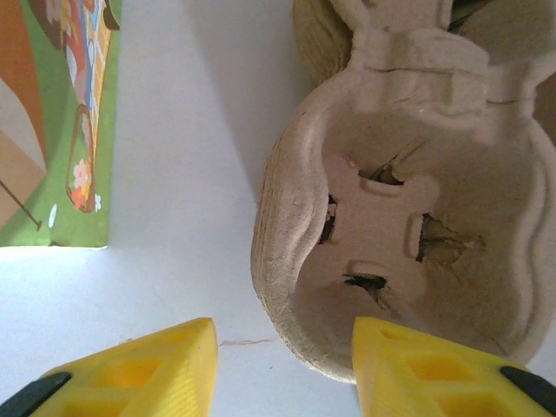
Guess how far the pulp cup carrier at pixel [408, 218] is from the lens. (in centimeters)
It's 15.3 centimeters away.
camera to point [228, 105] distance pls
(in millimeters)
184 millimeters, roughly.
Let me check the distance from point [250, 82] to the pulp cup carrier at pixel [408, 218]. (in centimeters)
Roughly 11.0 centimeters in a straight line.
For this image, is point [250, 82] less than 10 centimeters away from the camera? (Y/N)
N
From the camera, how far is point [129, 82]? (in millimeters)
Around 174 millimeters.
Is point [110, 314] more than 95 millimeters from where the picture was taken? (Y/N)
Y
